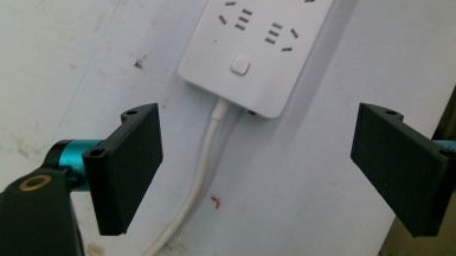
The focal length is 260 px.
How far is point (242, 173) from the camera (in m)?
0.219
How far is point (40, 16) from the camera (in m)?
0.225
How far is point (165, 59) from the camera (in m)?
0.224
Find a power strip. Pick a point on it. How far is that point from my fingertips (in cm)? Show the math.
Where the fingertips would meet: pixel (257, 129), depth: about 11.2 cm
Power strip: pixel (262, 38), depth: about 19.6 cm
Ahead = object depth - fingertip depth = 19.6 - 11.2 = 8.4 cm
Right of the fingertips: about 1.2 cm
Down from the fingertips: about -6.5 cm
Straight-line distance = sqrt(ahead^2 + right^2 + down^2) = sqrt(8.4^2 + 1.2^2 + (-6.5)^2) = 10.7 cm
